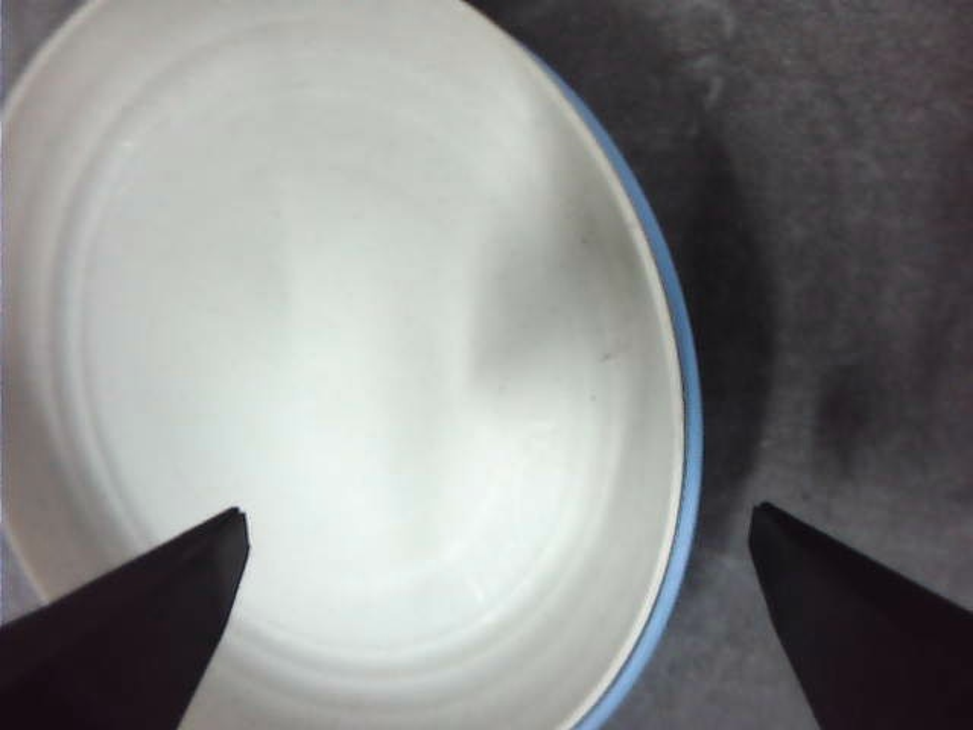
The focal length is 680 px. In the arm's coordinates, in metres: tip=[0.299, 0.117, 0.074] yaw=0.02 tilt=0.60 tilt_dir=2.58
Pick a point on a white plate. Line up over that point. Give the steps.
White plate: at (336, 288)
Spot straight below the gripper: (591, 482)
Offset right in the image ≈ -0.074 m
Offset up in the image ≈ 0.045 m
Image right, in the arm's axes = (cos(yaw), sin(yaw)) = (cos(0.02), sin(0.02)) = (1.000, 0.020)
Image up, in the arm's axes = (-sin(yaw), cos(yaw)) = (-0.020, 1.000)
Move = offset right × image right + offset up × image up = -0.074 × (1.000, 0.020) + 0.045 × (-0.020, 1.000) = (-0.075, 0.044) m
Target = tip + move = (0.299, 0.117) + (-0.075, 0.044) = (0.224, 0.161) m
Distance to move = √((-0.075)² + 0.044²) = 0.087 m
Lined up already (within 0.02 m)? 0.087 ≥ 0.02, so no
